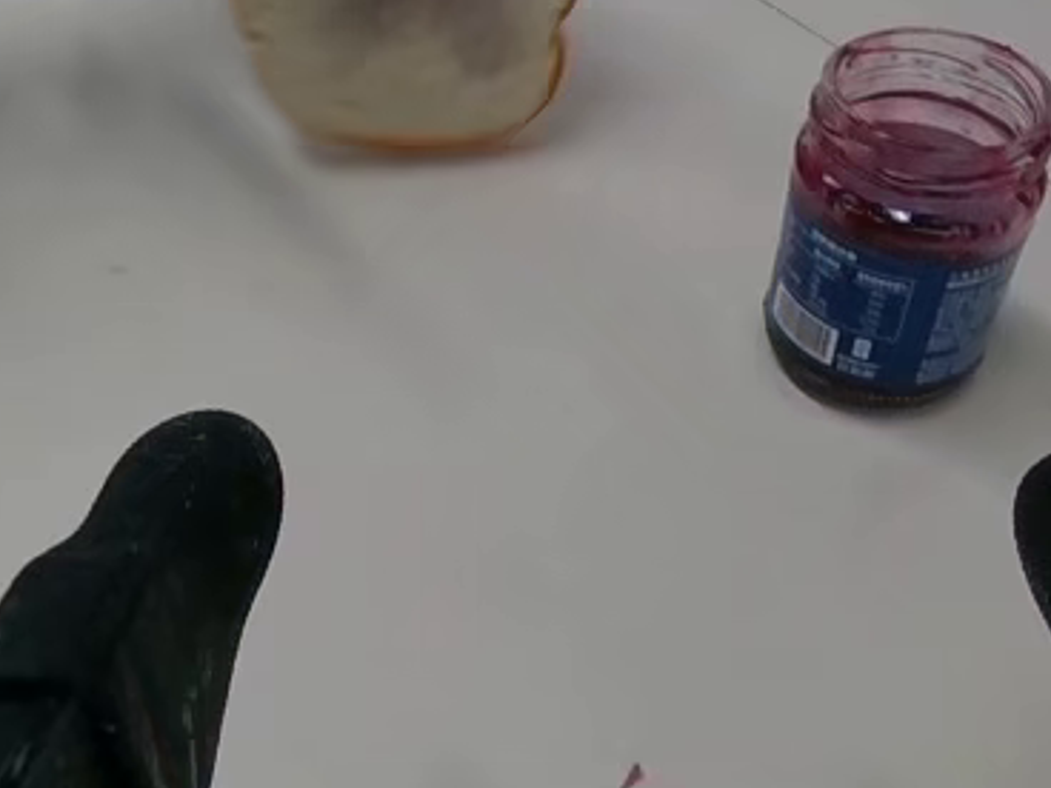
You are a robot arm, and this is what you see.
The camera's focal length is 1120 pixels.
The estimated depth of the jam at column 921, row 178 from the camera is 24.8 cm.
Taking its longest dimension, the jam at column 921, row 178 measures about 9.3 cm.
The real width of the jam at column 921, row 178 is roughly 5.6 cm.
